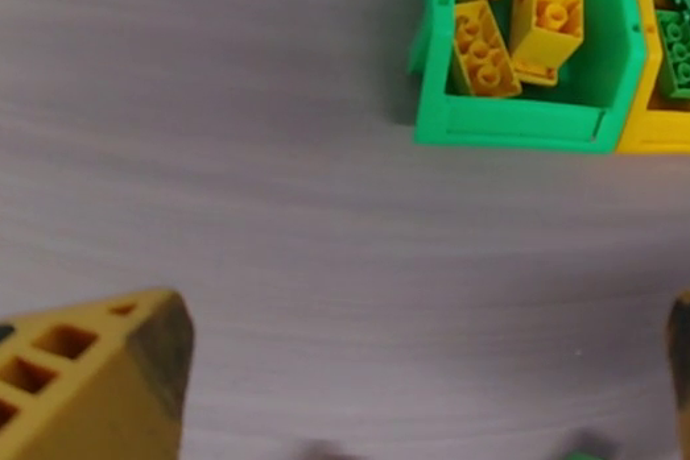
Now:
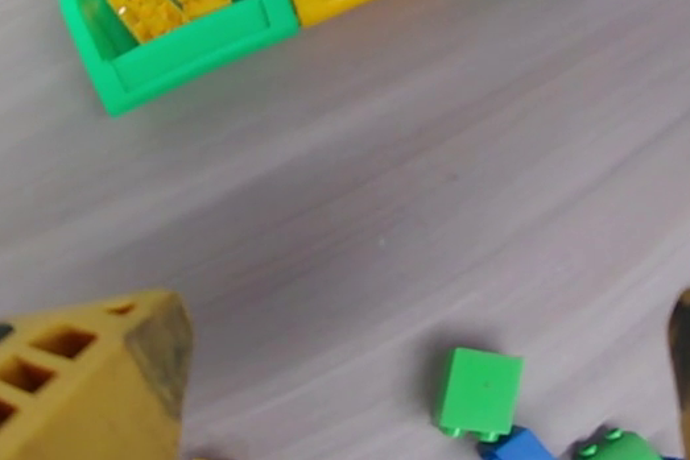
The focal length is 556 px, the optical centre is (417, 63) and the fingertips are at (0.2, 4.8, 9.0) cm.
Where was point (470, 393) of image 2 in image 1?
out of view
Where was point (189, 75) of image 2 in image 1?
[506, 145]
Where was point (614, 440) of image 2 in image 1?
out of view
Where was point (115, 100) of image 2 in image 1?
[433, 134]
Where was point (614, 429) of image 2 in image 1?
out of view
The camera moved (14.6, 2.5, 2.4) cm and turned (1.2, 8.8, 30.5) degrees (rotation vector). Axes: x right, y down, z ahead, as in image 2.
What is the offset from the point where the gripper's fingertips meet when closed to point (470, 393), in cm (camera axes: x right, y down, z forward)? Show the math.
Match in image 1: out of view, so can't triangulate
Depth: about 20.8 cm
Right of the camera: about 2.3 cm
Down from the camera: about 14.5 cm
From the fingertips = (right, down, depth) - fingertips = (2.3, 14.5, 20.8) - (0.2, 4.8, 9.0) = (2.1, 9.7, 11.8) cm
Between the fingers? no
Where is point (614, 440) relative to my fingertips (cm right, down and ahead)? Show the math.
Match in image 1: out of view, so can't triangulate
Depth: about 21.0 cm
Right of the camera: about 9.8 cm
Down from the camera: about 18.8 cm
From the fingertips = (right, down, depth) - fingertips = (9.8, 18.8, 21.0) - (0.2, 4.8, 9.0) = (9.6, 14.0, 12.0) cm
Between the fingers? no
